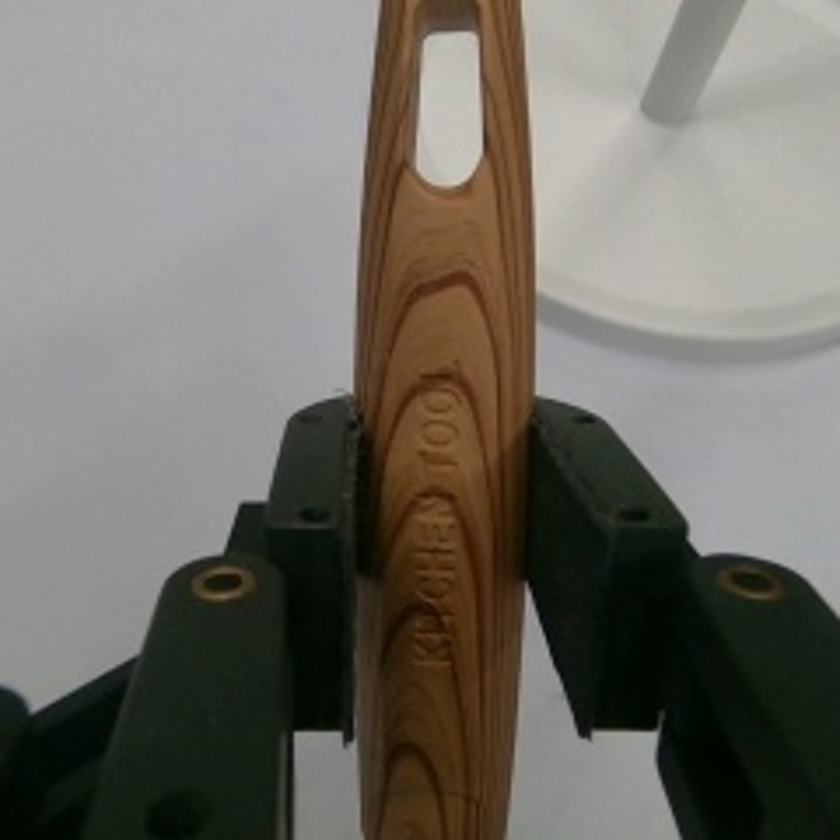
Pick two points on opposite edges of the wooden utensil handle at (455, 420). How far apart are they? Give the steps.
True size: about 2.1 cm
Edges: (362, 420), (530, 420)
Size in pixels = 530 - 362 = 168 px
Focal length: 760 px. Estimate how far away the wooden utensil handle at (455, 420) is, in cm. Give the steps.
Distance = focal length * true size / size in pixels = 760 * 2.1 / 168 = 9.5 cm
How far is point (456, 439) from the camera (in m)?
0.09
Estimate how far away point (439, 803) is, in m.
0.09
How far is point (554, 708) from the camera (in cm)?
18.6
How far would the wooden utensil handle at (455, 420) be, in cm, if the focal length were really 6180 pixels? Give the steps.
Distance = focal length * true size / size in pixels = 6180 * 2.1 / 168 = 77.2 cm
